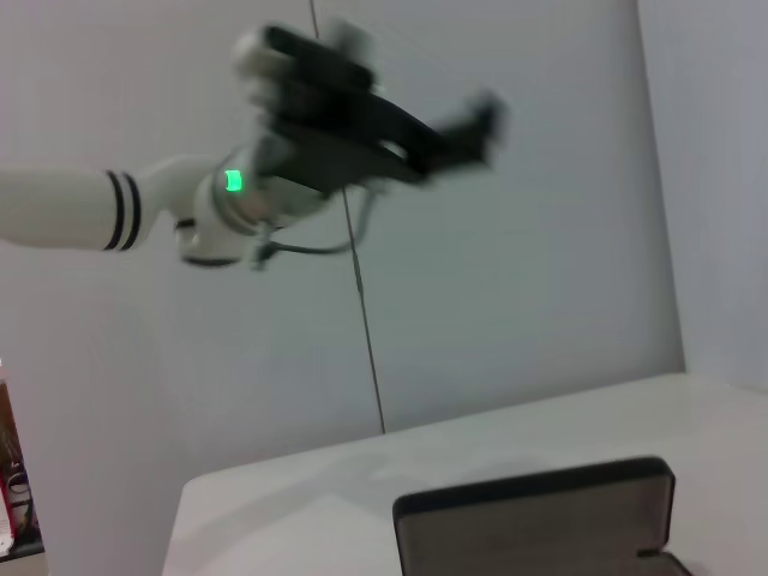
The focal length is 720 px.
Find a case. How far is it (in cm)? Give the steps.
Pixel: (538, 519)
Opposite edges: (393, 516), (671, 516)
Size in pixels = 671 - 393 = 278 px
Real size ≈ 16.7 cm
Distance = focal length * real size / size in pixels = 720 * 16.7 / 278 = 43.3 cm
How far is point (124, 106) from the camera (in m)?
0.755
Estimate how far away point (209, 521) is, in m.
0.656
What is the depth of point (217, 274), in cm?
79.3
